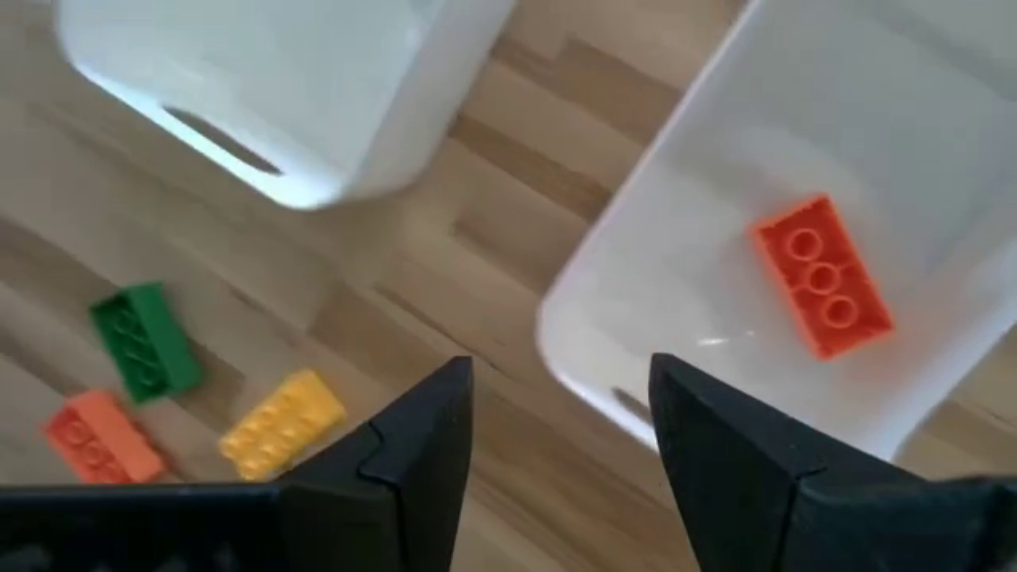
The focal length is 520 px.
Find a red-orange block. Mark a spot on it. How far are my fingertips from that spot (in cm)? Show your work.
Where the fingertips would meet: at (568, 374), depth ≈ 10.9 cm
Red-orange block: at (803, 240), depth ≈ 21.9 cm
Forward = object depth − fingertip depth = 21.9 − 10.9 = 11.0 cm
Right of the fingertips ≈ 11.0 cm
Down from the fingertips ≈ -3.8 cm
Distance = √(forward² + right² + down²) = √(11.0² + 11.0² + (-3.8)²) = 16.0 cm
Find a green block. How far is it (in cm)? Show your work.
Position in the image: (135, 324)
Opposite edges: (121, 290), (170, 395)
Size in pixels = √((170 − 121)² + (395 − 290)²) = 116 px
Physical size ≈ 6.5 cm
Depth = focal length × physical size ÷ size in pixels = 520 × 6.5 ÷ 116 = 29.1 cm
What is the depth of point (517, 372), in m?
0.27
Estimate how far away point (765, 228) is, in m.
0.22
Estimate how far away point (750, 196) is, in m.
0.24
